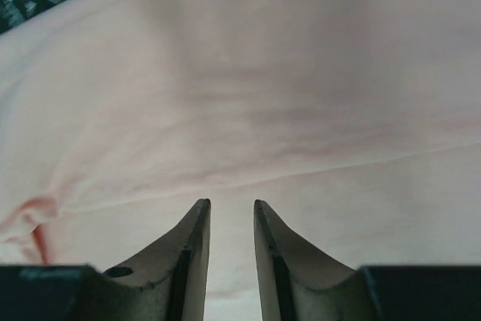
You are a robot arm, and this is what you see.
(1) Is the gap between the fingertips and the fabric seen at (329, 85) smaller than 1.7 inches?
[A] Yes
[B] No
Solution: [B]
